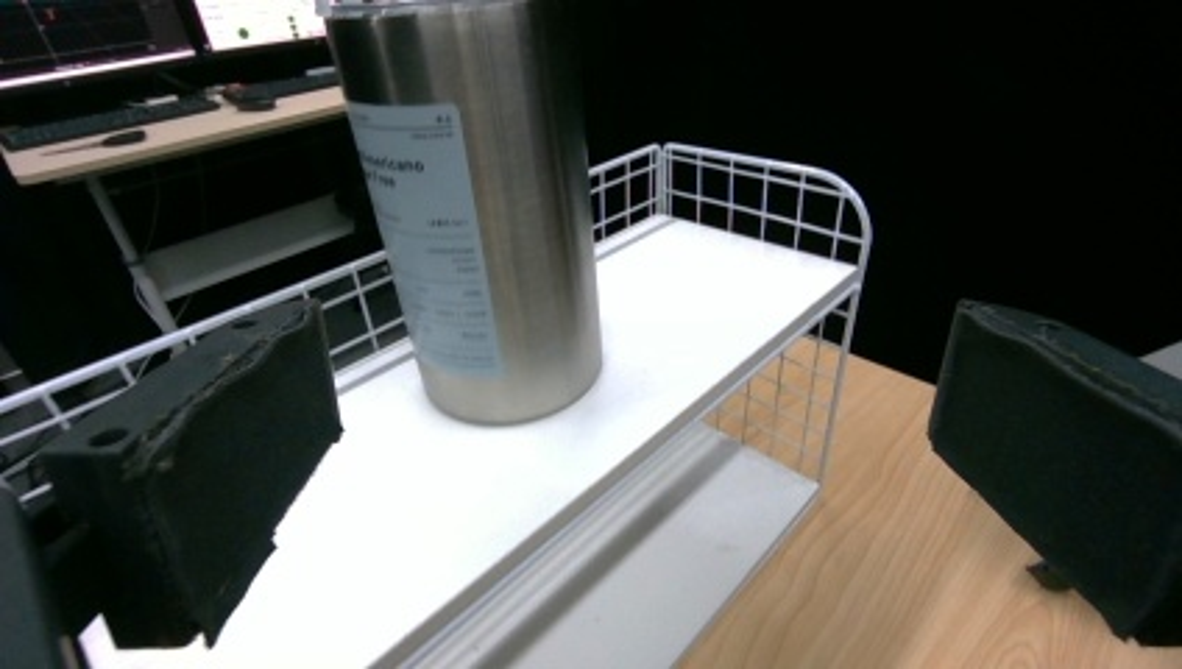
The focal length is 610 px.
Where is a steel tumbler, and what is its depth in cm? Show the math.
Location: (475, 210)
Opposite edges: (378, 219), (587, 182)
Span in the image = √((587 - 378)² + (219 - 182)²) = 212 px
Actual span ≈ 7.9 cm
Depth = focal length × actual span / span in the image = 610 × 7.9 / 212 = 22.7 cm
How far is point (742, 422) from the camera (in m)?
0.54
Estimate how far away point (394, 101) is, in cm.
19.2
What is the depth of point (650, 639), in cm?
36.9
